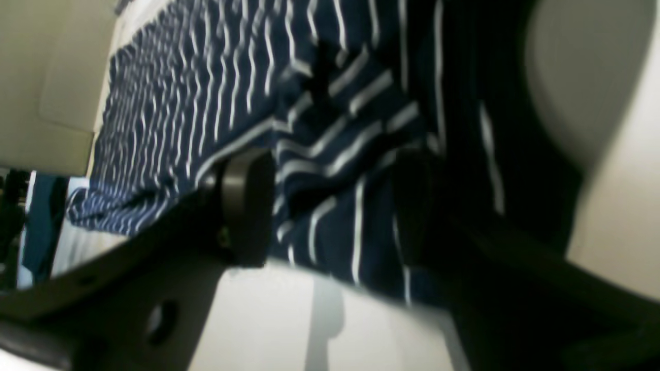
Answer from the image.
Quick one: depth of the spot at (473, 94)?
A) 0.232 meters
B) 0.083 meters
C) 0.139 meters
D) 0.389 meters
Answer:
C)
Which sits closer to the camera, the spot at (171, 123) or the spot at (290, 109), in this frame?
A) the spot at (290, 109)
B) the spot at (171, 123)
Answer:
A)
Could you check if the spot at (343, 341) is closer to the camera than 0.07 meters?
A) Yes
B) No
Answer:
B)
does the spot at (295, 137) sit further than 0.081 meters away from the lens
A) Yes
B) No
Answer:
A)
For the spot at (332, 230) and the spot at (214, 118), whose distance to the camera is larger?
A) the spot at (332, 230)
B) the spot at (214, 118)
Answer:
B)
Any idea how far the spot at (332, 230) is from the spot at (171, 123)?
A) 0.304 meters
B) 0.200 meters
C) 0.132 meters
D) 0.087 meters
Answer:
A)
